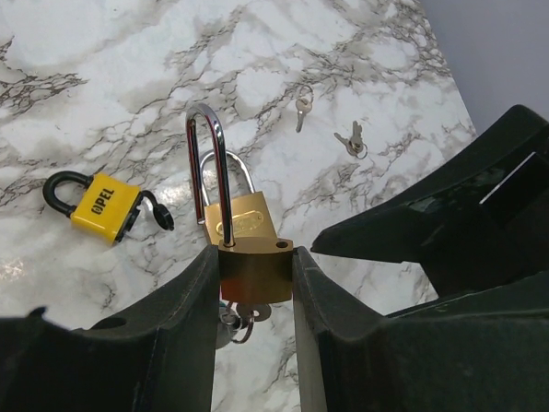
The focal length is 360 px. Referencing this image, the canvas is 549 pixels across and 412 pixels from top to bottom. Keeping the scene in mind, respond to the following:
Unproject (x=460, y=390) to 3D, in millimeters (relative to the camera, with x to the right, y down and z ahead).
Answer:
(16, 15, 30)

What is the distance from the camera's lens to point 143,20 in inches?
13.31

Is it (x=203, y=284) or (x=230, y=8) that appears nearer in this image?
(x=203, y=284)

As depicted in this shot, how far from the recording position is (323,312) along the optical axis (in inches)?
3.16

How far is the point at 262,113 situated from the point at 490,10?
0.446 metres

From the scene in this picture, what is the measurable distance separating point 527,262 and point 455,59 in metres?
0.578

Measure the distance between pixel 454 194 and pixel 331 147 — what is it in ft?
0.852

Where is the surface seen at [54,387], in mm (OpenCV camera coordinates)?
(-19, 16, 31)

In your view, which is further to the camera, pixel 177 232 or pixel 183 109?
pixel 183 109

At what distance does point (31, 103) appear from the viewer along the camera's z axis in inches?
10.91

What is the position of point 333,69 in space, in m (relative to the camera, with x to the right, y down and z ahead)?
(0.076, -0.174, 0.459)

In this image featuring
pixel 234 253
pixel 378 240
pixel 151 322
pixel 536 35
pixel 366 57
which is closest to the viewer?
pixel 151 322

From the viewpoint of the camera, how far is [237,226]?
329 millimetres

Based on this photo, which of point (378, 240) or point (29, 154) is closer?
point (378, 240)

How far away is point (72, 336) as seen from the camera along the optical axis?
0.033 metres

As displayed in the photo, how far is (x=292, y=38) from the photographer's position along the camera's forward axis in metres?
0.433

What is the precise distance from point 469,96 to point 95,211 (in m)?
0.633

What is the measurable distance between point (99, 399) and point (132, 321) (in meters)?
0.046

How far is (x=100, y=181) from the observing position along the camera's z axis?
27.0cm

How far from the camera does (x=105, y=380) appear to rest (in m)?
0.033

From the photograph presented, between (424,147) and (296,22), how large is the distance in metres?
0.252

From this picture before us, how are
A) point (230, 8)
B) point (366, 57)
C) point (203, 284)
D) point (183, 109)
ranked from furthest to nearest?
point (366, 57) → point (230, 8) → point (183, 109) → point (203, 284)

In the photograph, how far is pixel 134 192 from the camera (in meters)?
0.278
